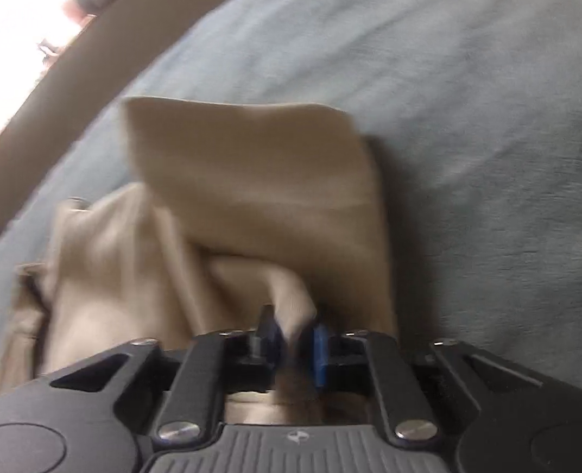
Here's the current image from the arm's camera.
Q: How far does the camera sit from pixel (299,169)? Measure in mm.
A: 161
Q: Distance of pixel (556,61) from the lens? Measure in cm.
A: 18.1
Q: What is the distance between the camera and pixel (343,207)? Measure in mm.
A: 152
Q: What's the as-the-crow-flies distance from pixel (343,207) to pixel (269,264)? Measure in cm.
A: 3.5
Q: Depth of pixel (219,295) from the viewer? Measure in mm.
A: 148
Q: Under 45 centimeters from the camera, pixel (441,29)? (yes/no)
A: yes
